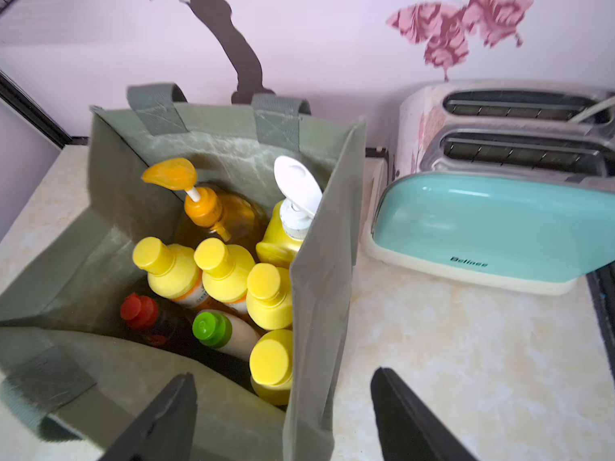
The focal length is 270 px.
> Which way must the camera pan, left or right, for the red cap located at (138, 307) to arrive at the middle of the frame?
left
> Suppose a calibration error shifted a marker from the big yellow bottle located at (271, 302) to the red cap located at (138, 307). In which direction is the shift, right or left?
left
